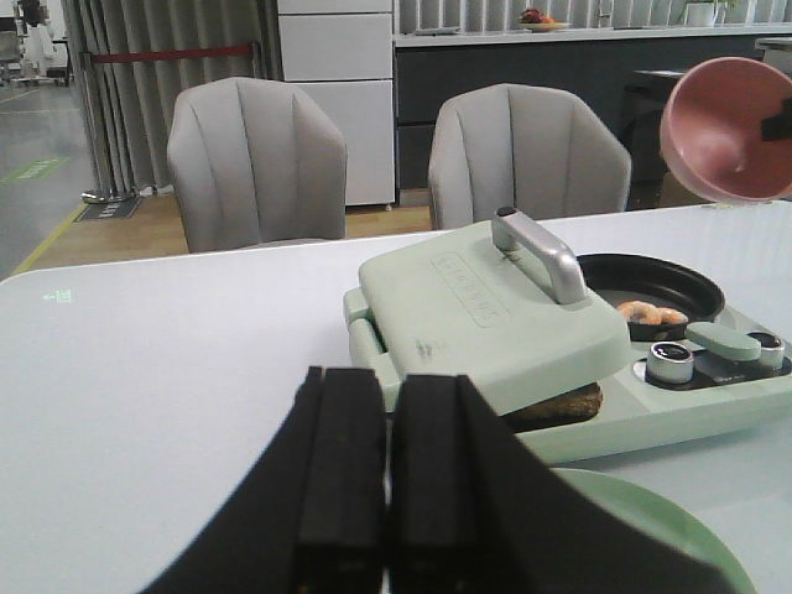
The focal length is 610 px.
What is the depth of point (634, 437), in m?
0.452
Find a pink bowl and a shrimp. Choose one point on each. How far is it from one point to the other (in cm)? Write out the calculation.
Pink bowl: at (713, 149), depth ≈ 56.8 cm
Shrimp: at (639, 312), depth ≈ 56.9 cm
Difference in the image plane ≈ 16.6 cm
Depth difference = 56.9 − 56.8 = 0.1 cm
Distance = √(difference in the image plane² + depth difference²) = √(16.6² + 0.1²) = 16.6 cm
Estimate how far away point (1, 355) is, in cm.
65.7
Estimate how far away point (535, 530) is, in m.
0.067
